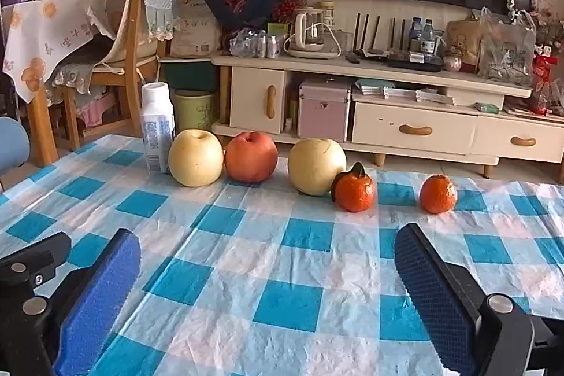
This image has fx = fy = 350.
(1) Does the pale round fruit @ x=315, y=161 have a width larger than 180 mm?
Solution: No.
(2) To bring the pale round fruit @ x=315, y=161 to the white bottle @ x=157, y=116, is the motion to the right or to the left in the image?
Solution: Left.
